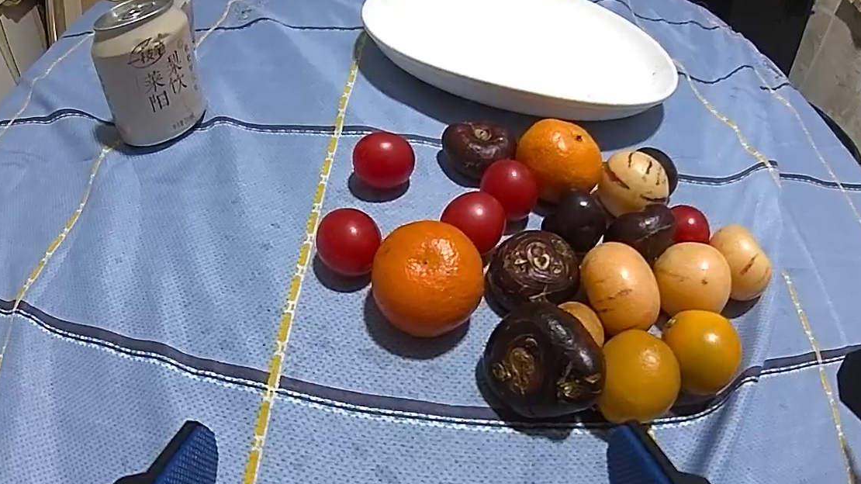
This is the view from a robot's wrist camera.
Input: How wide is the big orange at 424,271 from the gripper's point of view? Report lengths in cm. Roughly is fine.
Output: 4 cm.
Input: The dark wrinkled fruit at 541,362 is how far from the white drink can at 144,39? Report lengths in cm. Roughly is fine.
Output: 26 cm.
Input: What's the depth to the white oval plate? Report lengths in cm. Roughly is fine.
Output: 36 cm.
